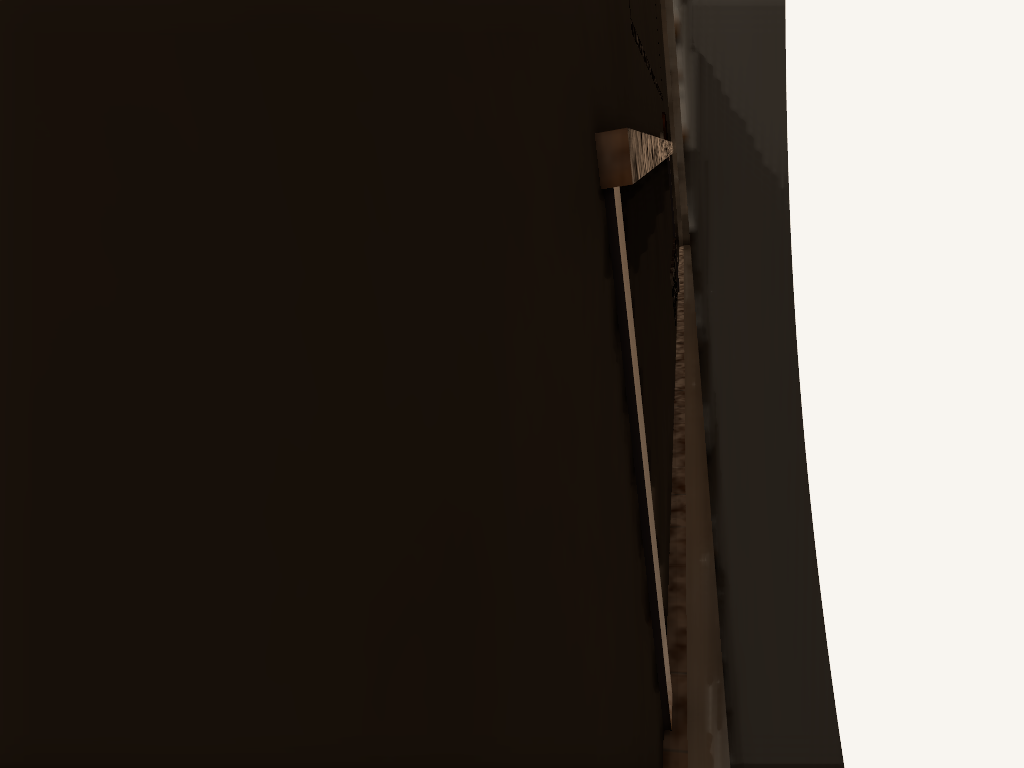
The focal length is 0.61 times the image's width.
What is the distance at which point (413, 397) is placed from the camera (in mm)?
178

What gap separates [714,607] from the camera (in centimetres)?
103.8

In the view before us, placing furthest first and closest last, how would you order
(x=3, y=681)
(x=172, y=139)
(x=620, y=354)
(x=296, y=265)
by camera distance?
(x=620, y=354), (x=296, y=265), (x=172, y=139), (x=3, y=681)

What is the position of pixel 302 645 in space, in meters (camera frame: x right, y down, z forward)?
(-0.041, 0.051, 0.123)

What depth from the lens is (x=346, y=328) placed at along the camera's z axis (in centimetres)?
14.7

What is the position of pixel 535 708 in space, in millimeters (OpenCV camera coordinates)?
(10, 139, 272)

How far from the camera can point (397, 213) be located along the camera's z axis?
6.96 inches

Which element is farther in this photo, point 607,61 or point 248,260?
point 607,61

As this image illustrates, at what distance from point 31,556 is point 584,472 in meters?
0.363

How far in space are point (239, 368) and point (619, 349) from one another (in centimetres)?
56.9

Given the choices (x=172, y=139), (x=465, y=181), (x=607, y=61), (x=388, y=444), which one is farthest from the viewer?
(x=607, y=61)

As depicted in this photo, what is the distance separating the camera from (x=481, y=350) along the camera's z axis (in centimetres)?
23.7

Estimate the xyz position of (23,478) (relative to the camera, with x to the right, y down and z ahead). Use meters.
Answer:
(-0.058, 0.011, 0.075)

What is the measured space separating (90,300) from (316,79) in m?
0.081

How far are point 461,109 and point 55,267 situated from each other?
0.181 meters

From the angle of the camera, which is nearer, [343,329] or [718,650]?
[343,329]

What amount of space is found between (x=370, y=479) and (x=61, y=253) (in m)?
0.085

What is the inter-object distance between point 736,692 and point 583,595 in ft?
0.875

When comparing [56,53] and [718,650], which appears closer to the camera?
[56,53]

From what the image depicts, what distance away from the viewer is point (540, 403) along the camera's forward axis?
31.8 cm

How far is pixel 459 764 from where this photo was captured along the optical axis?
0.627 ft

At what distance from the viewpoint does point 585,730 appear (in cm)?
36.7

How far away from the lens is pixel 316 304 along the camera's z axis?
0.136 metres
